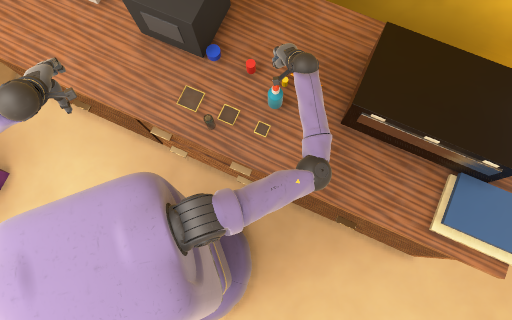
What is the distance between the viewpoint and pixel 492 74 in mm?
1184

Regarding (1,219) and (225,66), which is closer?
(225,66)

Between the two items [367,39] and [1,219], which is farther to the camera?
[1,219]

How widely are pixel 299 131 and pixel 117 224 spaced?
0.750 m

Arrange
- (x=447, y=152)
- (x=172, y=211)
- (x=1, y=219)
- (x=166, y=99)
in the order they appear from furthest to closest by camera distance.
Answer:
(x=1, y=219)
(x=166, y=99)
(x=447, y=152)
(x=172, y=211)

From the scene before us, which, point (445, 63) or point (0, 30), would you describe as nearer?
point (445, 63)

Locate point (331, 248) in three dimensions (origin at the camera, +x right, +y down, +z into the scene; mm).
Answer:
(390, 457, 2022)

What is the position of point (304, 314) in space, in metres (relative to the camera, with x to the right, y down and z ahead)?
(0.242, 0.772, 1.959)

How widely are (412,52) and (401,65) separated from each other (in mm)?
56

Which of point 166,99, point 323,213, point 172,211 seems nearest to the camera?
point 172,211

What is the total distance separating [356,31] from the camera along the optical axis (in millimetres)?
1446

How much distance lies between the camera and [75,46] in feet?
4.817

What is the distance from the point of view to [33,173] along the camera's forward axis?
2.156m

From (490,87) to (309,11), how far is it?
674mm

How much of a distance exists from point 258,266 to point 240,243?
0.233 metres

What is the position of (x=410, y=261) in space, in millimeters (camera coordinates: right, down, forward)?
(787, 517, 1997)

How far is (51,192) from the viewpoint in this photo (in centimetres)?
213.0

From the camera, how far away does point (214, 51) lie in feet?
4.638

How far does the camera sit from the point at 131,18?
1.486 metres

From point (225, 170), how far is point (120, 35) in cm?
78.7

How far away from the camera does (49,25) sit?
1.490m

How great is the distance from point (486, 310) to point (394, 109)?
4.539 ft

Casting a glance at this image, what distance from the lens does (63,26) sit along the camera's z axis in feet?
4.880
